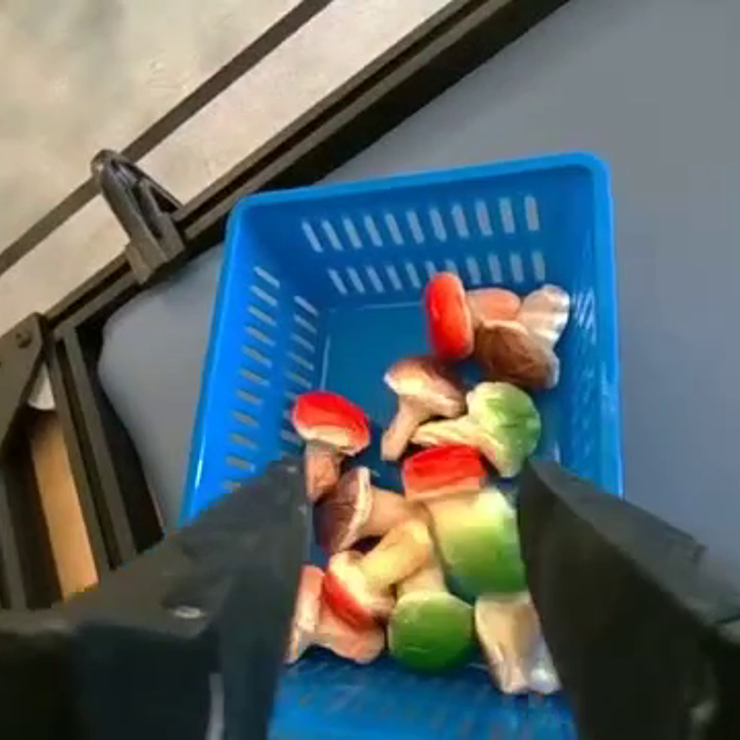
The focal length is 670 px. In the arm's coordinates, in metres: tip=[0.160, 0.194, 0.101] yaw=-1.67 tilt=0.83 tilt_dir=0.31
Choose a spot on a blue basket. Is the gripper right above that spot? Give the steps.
Blue basket: pixel (373, 214)
Spot straight below the gripper: (517, 566)
Gap right in the picture: about -0.023 m
Gap up in the picture: about 0.097 m
Picture right, in the arm's axes = (cos(yaw), sin(yaw)) = (cos(-1.67), sin(-1.67)) = (-0.099, -0.995)
Picture up, in the arm's axes = (-sin(yaw), cos(yaw)) = (0.995, -0.099)
Move = gap right * picture right + gap up * picture up = -0.023 * (-0.099, -0.995) + 0.097 * (0.995, -0.099) = (0.099, 0.013) m
Target = tip + move = (0.160, 0.194) + (0.099, 0.013) = (0.259, 0.207) m
Length of the move = sqrt(0.099^2 + 0.013^2) = 0.100 m
Lined up (within 0.02 m)? 0.100 >= 0.02, so no
